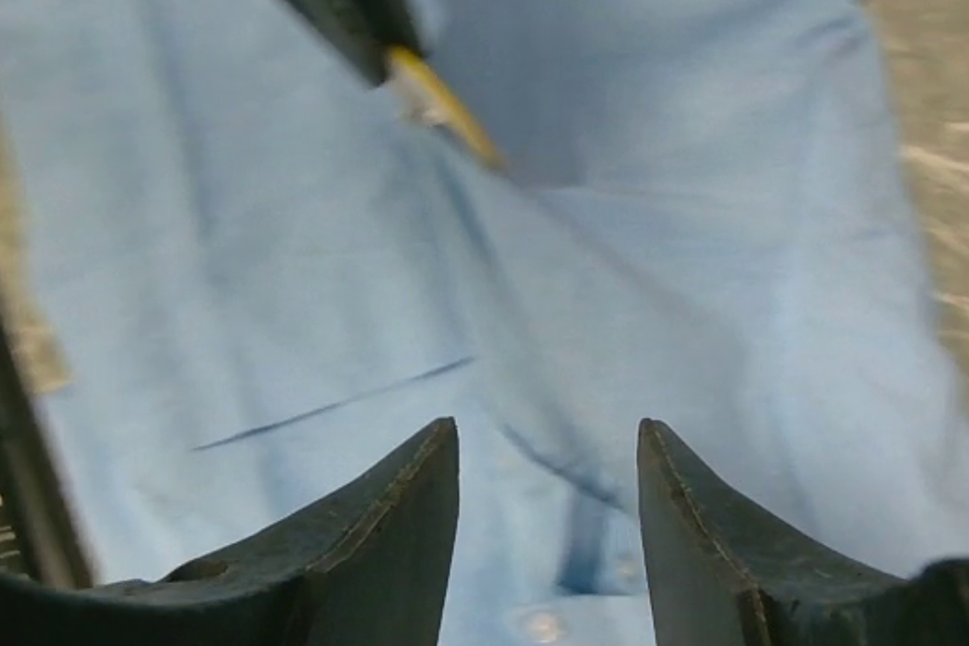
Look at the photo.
If the goal is alignment with the cloth at pixel <284, 279>, is the correct sideways move for the gripper right or left? -> left
In the picture, is the white button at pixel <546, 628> further left or further right than the cloth at pixel <284, 279>? -> right
